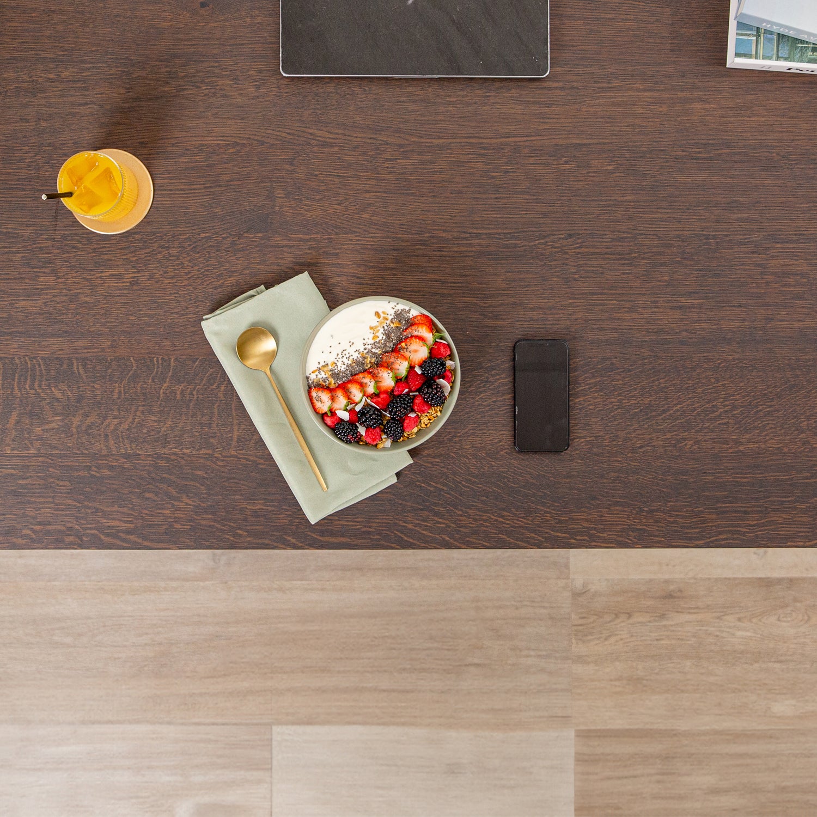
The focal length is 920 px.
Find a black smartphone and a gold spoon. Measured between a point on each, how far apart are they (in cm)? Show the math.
Black smartphone: pixel (541, 395), depth ≈ 114.9 cm
Gold spoon: pixel (261, 360), depth ≈ 114.3 cm
Offset across the image ≈ 34.9 cm
Depth offset = 114.9 - 114.3 = 0.6 cm
Straight-line distance = √(offset across the image² + depth offset²) = √(34.9² + 0.6²) = 34.9 cm
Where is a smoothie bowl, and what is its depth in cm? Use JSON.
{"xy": [380, 374], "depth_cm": 108.8}
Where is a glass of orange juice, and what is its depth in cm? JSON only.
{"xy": [97, 186], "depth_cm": 113.4}
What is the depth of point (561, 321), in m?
1.161
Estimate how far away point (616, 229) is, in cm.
116.1
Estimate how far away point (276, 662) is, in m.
1.188
